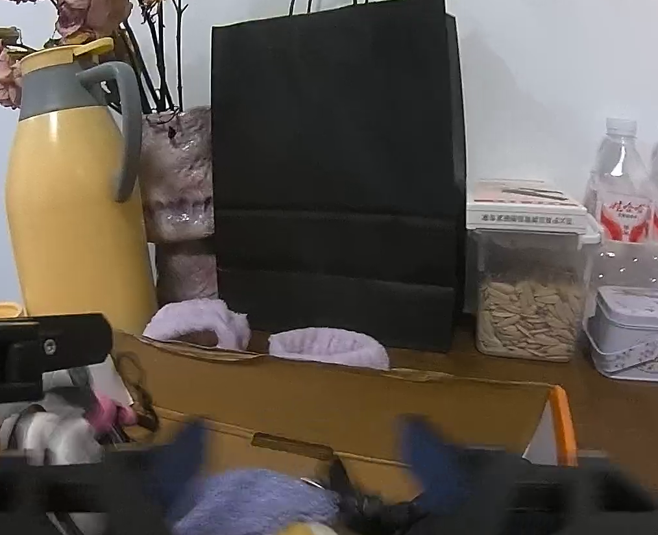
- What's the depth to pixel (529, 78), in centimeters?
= 46
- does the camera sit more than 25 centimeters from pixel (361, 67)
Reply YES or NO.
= YES
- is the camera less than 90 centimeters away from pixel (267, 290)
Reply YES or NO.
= YES
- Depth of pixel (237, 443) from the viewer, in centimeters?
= 32
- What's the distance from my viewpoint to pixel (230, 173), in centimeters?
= 50
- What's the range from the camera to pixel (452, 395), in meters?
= 0.26
